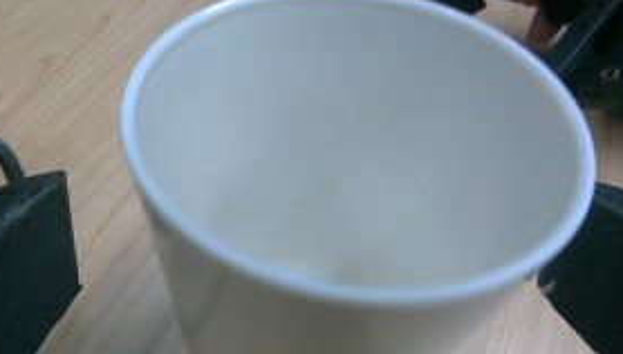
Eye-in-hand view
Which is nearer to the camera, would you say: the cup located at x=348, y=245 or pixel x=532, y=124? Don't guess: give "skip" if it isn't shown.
Of pixel x=532, y=124 and the cup located at x=348, y=245, the one nearer the lens is pixel x=532, y=124.
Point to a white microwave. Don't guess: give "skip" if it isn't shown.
skip
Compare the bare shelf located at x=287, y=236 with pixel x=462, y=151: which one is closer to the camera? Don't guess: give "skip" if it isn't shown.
skip
